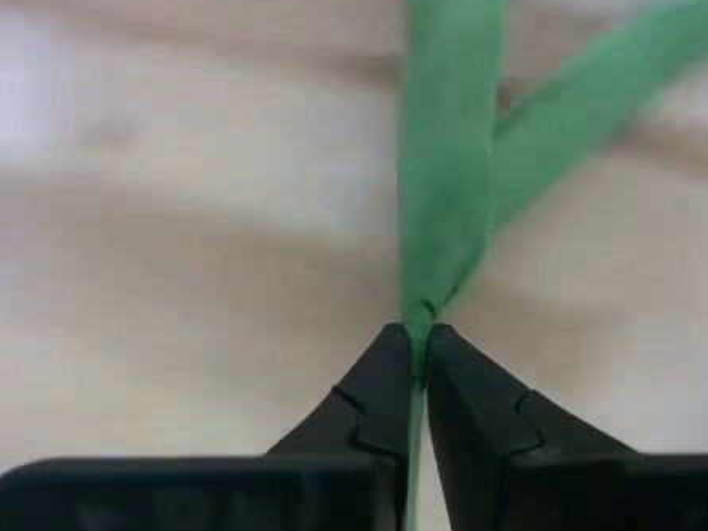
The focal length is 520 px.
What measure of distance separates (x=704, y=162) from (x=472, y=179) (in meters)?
0.052

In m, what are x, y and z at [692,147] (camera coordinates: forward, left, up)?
(0.114, -0.078, 0.027)

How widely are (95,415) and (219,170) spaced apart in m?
0.082

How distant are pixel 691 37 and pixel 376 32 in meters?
0.070

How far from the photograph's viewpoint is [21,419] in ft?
0.522

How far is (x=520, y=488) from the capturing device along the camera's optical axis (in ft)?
0.173

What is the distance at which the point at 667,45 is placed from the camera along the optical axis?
0.364ft

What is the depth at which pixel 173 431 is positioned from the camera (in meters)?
0.150

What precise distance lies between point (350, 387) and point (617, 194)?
0.084 metres

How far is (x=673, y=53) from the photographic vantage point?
111mm

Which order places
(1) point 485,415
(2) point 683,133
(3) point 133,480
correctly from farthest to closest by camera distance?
(2) point 683,133
(1) point 485,415
(3) point 133,480

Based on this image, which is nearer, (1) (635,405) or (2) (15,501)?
(2) (15,501)

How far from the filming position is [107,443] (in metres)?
0.155

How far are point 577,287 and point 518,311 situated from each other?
0.050 ft

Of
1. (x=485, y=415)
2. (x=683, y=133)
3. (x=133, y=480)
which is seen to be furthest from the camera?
(x=683, y=133)

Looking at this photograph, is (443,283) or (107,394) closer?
(443,283)

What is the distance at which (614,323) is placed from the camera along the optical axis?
0.405ft

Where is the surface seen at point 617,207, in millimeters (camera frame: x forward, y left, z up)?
(120, -63, 14)

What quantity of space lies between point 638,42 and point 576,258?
0.050 meters

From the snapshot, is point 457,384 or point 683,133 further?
point 683,133

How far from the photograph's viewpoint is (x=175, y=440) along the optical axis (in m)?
0.151

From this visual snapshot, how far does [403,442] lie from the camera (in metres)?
0.064

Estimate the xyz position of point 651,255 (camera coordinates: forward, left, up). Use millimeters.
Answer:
(119, -71, 2)
